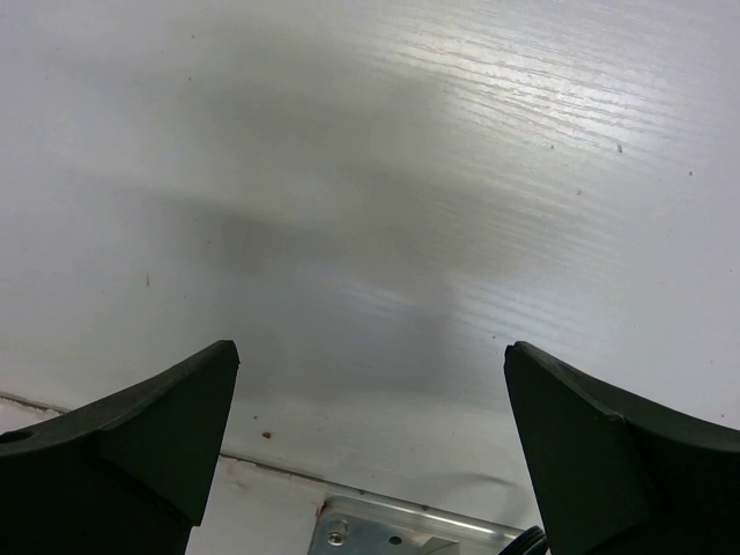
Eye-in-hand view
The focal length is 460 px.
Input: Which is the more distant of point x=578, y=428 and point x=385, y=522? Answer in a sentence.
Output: Between point x=578, y=428 and point x=385, y=522, the object deeper in the scene is point x=385, y=522.
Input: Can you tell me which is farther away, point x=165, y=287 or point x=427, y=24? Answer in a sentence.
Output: Measured from the camera, the farther of point x=165, y=287 and point x=427, y=24 is point x=165, y=287.
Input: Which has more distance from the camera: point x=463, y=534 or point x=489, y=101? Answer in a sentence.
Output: Between point x=489, y=101 and point x=463, y=534, the object deeper in the scene is point x=463, y=534.
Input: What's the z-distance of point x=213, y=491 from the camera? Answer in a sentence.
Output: The camera sees point x=213, y=491 at a depth of 0.228m.
